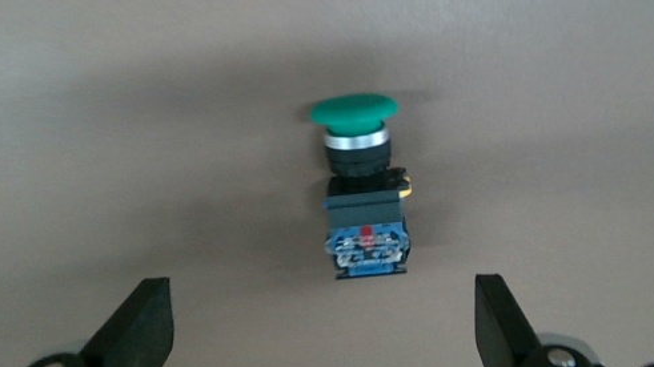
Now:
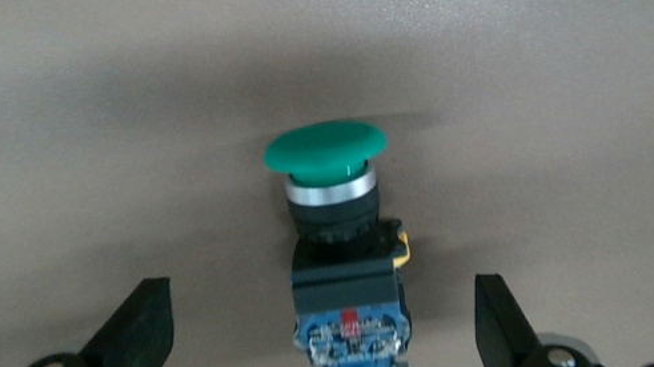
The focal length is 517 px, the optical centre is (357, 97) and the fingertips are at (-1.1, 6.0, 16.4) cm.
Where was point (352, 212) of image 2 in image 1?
[371, 156]
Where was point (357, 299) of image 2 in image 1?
[372, 219]
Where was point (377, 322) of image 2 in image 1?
[386, 236]
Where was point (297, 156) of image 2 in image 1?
[334, 114]
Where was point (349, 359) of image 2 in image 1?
[365, 263]
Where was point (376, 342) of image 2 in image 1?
[384, 251]
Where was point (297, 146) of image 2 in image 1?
[335, 107]
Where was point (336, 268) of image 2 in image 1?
[358, 196]
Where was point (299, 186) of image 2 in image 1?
[333, 136]
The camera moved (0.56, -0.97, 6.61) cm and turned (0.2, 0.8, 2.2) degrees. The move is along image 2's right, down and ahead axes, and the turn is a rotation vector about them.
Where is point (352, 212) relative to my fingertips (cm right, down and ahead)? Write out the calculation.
Match in image 1: (371, 156)
Lens distortion: small
Without the rotation = (371, 156) rotated by (-0.2, -0.8, -2.2) degrees = (366, 157)
Disparity in y = 157 − 212 = -55 px
Pixels from centre = 157 − 97 = 60 px
Depth = (focal length × move down − pixels from centre × move ahead) ÷ disparity = (517 × (-0.97) − 60 × 6.61) ÷ (-55) = (-501.49 − 396.6) ÷ (-55) = -898.09 ÷ (-55) = 16.3 cm
Right of the camera = (x − centre x) × depth ÷ focal length = (352 − 357) × 16.3 ÷ 517 = -0.2 cm
Down from the camera = (y − centre y) × depth ÷ focal length = (212 − 97) × 16.3 ÷ 517 = 3.6 cm
Offset = (right, down, depth) − fingertips = (-0.2, 3.6, 16.3) − (-1.1, 6.0, 16.4) = (0.9, -2.4, -0.1) cm
Would closing now pinch that exact spot? no
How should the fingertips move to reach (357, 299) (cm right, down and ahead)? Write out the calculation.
Match in image 1: (372, 219)
Lens distortion: small
Without the rotation = (372, 219) rotated by (-0.2, -0.8, -2.2) degrees = (369, 220)
Disparity in y = 220 − 299 = -79 px
Pixels from centre = 220 − 97 = 123 px
Depth = (focal length × move down − pixels from centre × move ahead) ÷ disparity = (517 × (-0.97) − 123 × 6.61) ÷ (-79) = (-501.49 − 813.03) ÷ (-79) = -1314.52 ÷ (-79) = 16.6 cm
Right of the camera = (x − centre x) × depth ÷ focal length = (357 − 357) × 16.6 ÷ 517 = 0.0 cm
Down from the camera = (y − centre y) × depth ÷ focal length = (299 − 97) × 16.6 ÷ 517 = 6.5 cm
Offset = (right, down, depth) − fingertips = (0.0, 6.5, 16.6) − (-1.1, 6.0, 16.4) = (1.1, 0.5, 0.2) cm
Would closing now pinch that exact spot? yes
